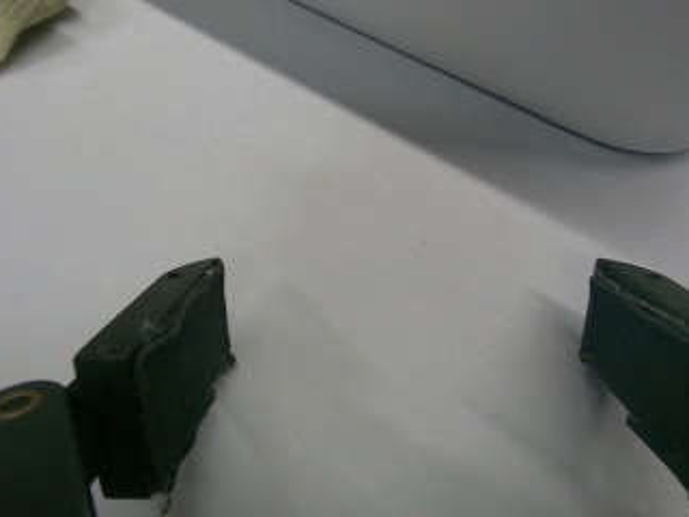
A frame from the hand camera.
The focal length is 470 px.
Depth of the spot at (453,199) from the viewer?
4.7 inches
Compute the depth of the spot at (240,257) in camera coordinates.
4.6 inches
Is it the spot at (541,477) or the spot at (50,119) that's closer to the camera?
the spot at (541,477)
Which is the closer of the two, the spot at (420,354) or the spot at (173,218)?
the spot at (420,354)
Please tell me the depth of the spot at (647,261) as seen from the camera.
4.3 inches
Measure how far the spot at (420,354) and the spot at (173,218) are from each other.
2.8 inches
